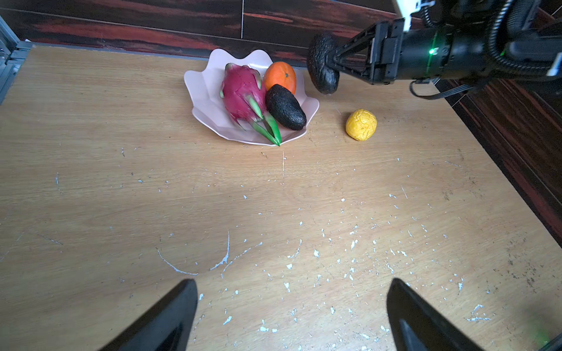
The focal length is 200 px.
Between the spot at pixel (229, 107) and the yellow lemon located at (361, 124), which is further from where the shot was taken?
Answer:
yellow lemon located at (361, 124)
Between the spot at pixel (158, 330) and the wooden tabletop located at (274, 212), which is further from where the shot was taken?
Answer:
wooden tabletop located at (274, 212)
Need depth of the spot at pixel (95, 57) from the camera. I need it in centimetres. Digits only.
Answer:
40.8
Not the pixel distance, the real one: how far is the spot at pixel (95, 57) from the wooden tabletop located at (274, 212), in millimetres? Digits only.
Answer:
480
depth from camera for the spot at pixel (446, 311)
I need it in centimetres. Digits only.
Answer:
33.4
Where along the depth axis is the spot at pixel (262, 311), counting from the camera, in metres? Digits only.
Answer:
0.270
